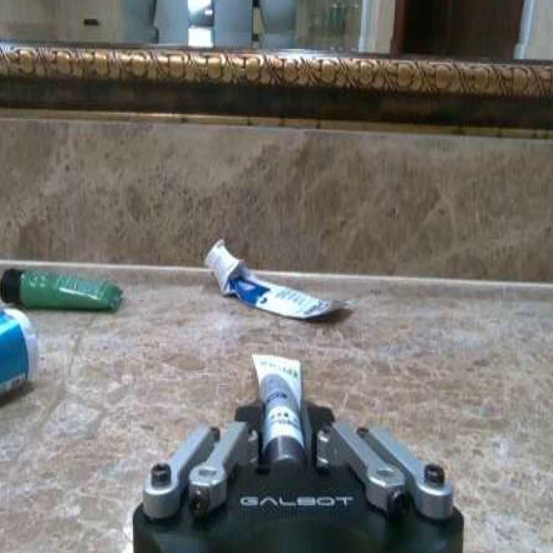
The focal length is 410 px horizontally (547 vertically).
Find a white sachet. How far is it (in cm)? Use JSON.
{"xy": [273, 294], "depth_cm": 39.4}
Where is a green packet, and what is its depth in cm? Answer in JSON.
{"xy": [58, 289], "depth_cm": 35.3}
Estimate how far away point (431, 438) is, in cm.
23.3
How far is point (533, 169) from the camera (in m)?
0.439
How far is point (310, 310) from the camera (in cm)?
37.2
